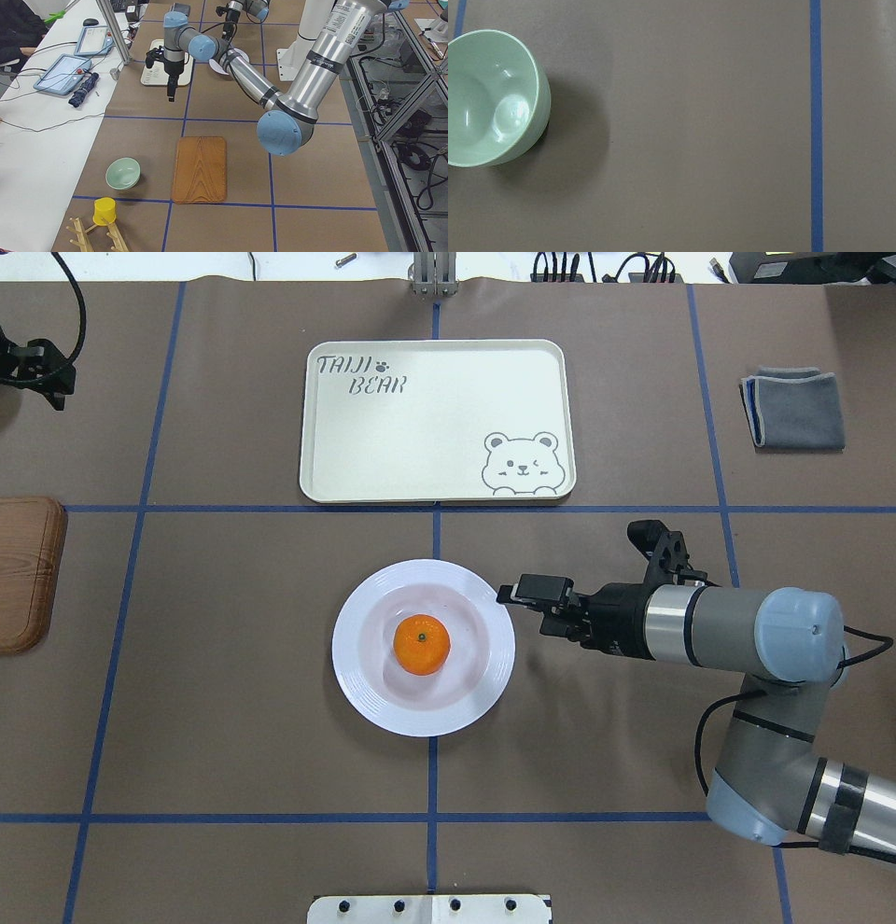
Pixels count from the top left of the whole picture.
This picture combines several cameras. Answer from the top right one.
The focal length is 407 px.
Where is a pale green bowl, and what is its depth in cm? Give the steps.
Position in the image: (487, 98)
Opposite edges: (494, 30), (494, 164)
Size in the image = 164 − 30 = 134 px
Actual size ≈ 13.3 cm
Distance = focal length × actual size ÷ size in the image = 407 × 13.3 ÷ 134 = 40.4 cm
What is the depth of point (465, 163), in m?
0.372
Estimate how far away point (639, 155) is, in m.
0.401
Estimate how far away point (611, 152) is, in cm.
40.7
